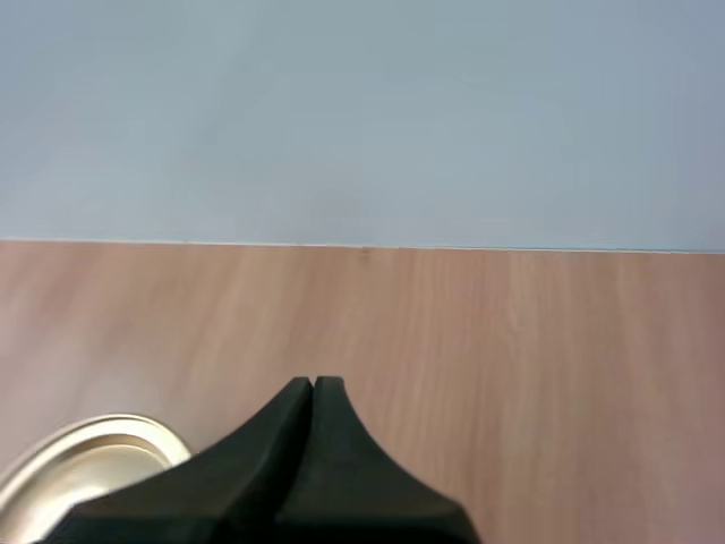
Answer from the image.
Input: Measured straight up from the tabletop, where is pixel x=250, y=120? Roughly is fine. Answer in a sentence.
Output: Relative to the tabletop, the height of pixel x=250, y=120 is 152 mm.
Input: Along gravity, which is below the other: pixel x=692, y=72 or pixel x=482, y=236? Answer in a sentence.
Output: The one that's lower is pixel x=482, y=236.
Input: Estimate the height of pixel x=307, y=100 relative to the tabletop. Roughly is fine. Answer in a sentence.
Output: Relative to the tabletop, the height of pixel x=307, y=100 is 164 mm.
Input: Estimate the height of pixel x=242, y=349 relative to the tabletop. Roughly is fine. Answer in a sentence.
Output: Relative to the tabletop, the height of pixel x=242, y=349 is 0 mm.
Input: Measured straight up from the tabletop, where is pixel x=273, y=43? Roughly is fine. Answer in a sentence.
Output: Pixel x=273, y=43 is 205 mm above the tabletop.
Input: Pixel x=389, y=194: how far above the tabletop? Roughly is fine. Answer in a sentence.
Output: Pixel x=389, y=194 is 72 mm above the tabletop.
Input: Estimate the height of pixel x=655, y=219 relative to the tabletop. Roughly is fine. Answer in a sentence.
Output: Pixel x=655, y=219 is 40 mm above the tabletop.
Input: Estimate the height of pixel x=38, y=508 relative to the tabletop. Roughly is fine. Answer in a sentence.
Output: Measured up from the tabletop, pixel x=38, y=508 is at 68 mm.
